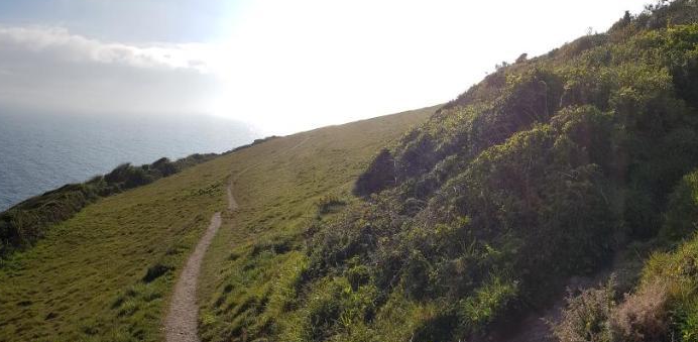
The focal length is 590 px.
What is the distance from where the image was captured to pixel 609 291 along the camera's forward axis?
9109 millimetres

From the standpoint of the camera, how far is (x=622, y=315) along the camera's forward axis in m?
8.15

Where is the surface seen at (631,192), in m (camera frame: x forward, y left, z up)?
(12.41, -5.14, -0.44)

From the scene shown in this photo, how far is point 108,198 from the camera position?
186 ft

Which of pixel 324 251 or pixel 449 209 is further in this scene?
pixel 324 251

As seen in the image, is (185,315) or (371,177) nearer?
(185,315)

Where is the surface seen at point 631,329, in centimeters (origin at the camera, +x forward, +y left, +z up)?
(797, -335, -195)

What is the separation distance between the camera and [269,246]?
2252cm

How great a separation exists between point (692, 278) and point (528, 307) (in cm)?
247

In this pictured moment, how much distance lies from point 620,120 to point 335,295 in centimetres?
750

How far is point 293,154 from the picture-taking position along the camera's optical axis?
175 ft

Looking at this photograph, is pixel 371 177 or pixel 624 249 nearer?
pixel 624 249

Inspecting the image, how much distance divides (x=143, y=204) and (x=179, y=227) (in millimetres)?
14369

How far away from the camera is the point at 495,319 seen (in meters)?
10.3

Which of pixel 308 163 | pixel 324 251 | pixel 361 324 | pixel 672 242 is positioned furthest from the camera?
pixel 308 163

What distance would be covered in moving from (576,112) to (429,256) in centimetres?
505

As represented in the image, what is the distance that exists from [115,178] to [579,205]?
197ft

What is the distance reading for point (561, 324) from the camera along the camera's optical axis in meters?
9.10

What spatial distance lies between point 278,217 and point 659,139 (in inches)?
707

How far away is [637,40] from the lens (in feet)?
65.8

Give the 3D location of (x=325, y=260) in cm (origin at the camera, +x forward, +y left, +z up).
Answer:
(1684, 72, -254)

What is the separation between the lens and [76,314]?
2294 cm

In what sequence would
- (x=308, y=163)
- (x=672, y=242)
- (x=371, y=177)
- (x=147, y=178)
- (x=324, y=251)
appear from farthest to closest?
(x=147, y=178) > (x=308, y=163) > (x=371, y=177) > (x=324, y=251) > (x=672, y=242)
